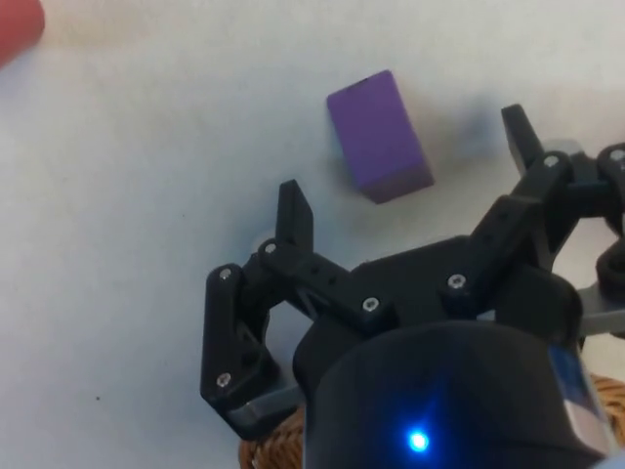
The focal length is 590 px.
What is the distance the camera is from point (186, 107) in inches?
10.00

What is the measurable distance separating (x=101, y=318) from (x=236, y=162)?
0.129 meters

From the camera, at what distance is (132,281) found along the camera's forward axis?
1.029 feet

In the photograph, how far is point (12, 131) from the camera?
10.44 inches

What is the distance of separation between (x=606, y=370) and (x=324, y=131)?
21.9cm

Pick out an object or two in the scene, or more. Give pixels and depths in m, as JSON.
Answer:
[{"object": "block", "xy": [380, 135], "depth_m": 0.235}]

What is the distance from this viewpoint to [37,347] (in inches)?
13.65

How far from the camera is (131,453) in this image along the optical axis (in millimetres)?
405

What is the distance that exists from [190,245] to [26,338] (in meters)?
0.124

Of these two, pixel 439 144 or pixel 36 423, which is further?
pixel 36 423

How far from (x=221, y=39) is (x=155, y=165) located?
67 mm

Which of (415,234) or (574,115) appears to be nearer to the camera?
(574,115)

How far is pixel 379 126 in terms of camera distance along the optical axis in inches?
9.25

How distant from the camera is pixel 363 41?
0.233m

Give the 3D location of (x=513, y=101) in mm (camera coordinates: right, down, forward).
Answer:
(81, -59, 245)

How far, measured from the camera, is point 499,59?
9.25 inches

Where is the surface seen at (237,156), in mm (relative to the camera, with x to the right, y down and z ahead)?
(-34, -39, 266)

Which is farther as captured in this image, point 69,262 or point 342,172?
point 69,262
